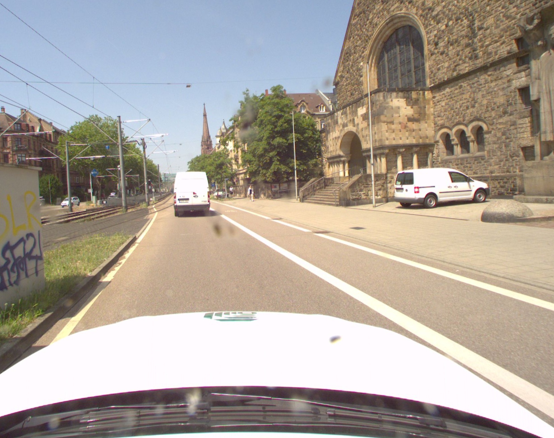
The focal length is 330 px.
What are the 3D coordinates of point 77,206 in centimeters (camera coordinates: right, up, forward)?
(-2297, 131, 3422)

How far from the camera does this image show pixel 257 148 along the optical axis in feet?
110

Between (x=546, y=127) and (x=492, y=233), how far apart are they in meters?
9.40

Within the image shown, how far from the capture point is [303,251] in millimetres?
7862

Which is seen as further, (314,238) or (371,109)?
(371,109)

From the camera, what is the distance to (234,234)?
1070 centimetres

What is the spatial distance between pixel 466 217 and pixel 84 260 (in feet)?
39.4

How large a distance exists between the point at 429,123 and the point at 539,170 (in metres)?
6.94

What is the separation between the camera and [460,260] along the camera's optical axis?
6.86m

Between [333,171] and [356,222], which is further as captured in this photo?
[333,171]

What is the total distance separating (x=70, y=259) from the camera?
6.14 metres

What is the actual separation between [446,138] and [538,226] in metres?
12.9

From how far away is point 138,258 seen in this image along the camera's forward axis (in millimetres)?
7047

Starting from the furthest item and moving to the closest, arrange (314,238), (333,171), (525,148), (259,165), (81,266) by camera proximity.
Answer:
(259,165)
(333,171)
(525,148)
(314,238)
(81,266)

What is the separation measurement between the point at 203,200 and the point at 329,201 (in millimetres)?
8864

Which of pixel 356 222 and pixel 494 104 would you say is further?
pixel 494 104

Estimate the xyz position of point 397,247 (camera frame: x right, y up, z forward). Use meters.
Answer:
(2.76, -0.62, 8.37)

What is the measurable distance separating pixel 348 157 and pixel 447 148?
6.53 metres

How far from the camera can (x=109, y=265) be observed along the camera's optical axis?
6.15m

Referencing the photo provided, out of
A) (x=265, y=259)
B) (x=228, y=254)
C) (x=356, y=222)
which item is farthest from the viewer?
(x=356, y=222)

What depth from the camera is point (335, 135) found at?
25.6 meters

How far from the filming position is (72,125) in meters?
64.8

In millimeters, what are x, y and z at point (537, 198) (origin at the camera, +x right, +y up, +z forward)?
(10573, 966, 15417)
